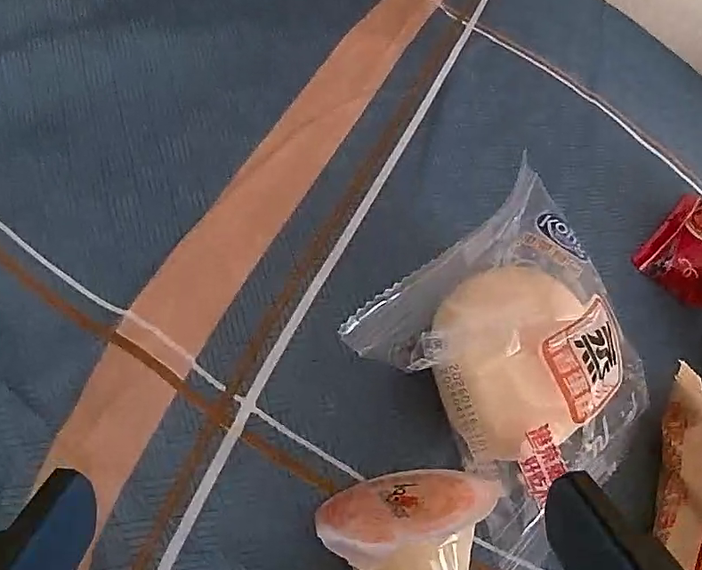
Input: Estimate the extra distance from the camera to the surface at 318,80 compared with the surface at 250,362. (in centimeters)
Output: 5.6 cm
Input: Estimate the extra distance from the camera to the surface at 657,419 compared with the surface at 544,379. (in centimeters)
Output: 5.8 cm
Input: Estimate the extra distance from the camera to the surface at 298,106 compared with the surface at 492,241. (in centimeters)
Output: 5.3 cm
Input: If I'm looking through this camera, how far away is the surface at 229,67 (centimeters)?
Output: 20.5 cm
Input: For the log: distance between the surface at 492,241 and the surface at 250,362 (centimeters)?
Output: 7.9 cm
